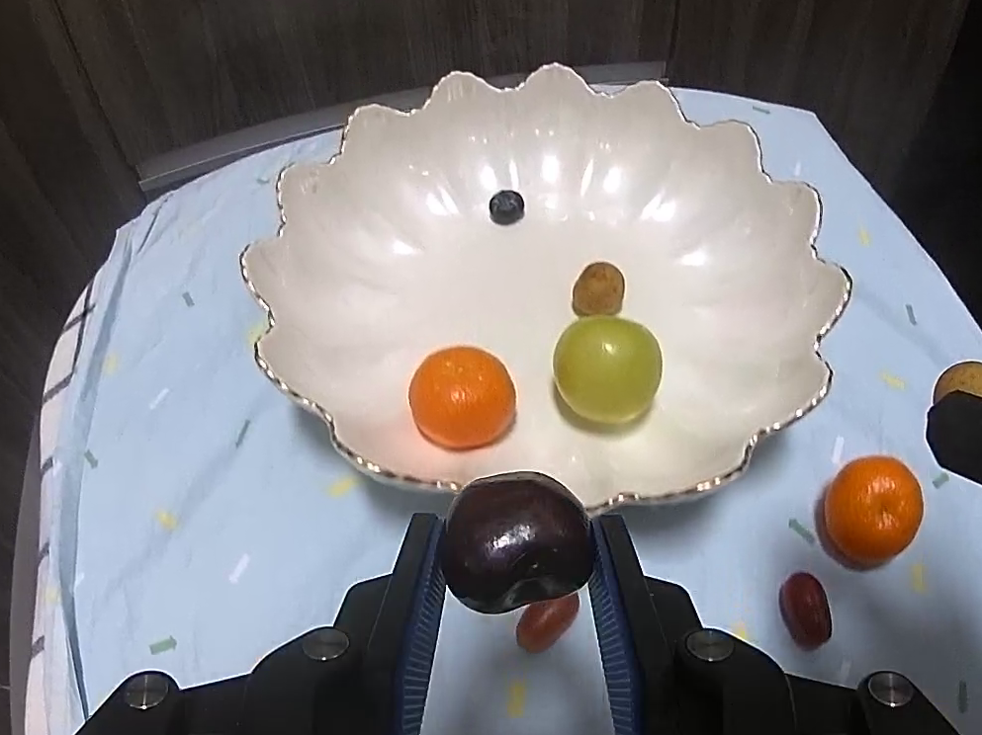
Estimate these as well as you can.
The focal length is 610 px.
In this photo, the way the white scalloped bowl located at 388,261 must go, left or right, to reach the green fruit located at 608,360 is right.
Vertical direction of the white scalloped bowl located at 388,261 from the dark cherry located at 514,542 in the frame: up
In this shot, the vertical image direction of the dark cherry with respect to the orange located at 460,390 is down.
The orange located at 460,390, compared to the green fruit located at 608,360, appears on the left side in the image.
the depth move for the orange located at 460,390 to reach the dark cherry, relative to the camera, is closer
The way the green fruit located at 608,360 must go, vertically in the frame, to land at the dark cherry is down.
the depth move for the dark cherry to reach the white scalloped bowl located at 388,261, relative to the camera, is farther
